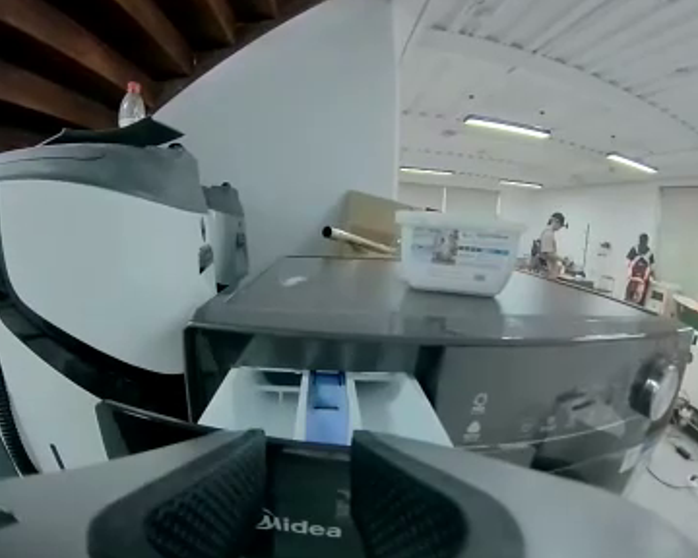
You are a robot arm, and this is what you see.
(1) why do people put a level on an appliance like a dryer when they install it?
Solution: to check it's sitting flat, so it doesn't rock or shake too much when it runs.
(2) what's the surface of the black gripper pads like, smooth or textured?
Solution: textured, with a fine raised pattern
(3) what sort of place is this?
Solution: a bright indoor workspace with white walls
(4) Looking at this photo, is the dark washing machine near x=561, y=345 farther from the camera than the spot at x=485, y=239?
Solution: nope
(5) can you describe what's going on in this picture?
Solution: a gripper is in front of a dark washing machine whose detergent drawer is pulled open, and a plastic tub with a label sits on top of the machine. a bulky white and grey object stands on the left with a bottle on it. a couple of people are in the background of a bright room with ceiling lights.
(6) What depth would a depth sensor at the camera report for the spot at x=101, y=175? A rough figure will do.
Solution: 0.32 meters
